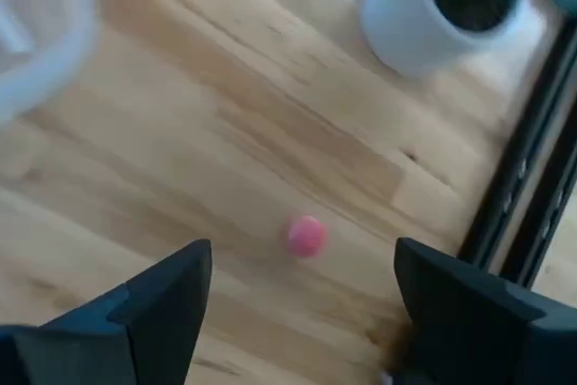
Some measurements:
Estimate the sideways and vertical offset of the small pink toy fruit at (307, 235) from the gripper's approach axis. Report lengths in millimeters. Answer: 16 right and 76 down
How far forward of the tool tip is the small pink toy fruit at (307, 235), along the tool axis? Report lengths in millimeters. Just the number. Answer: 160
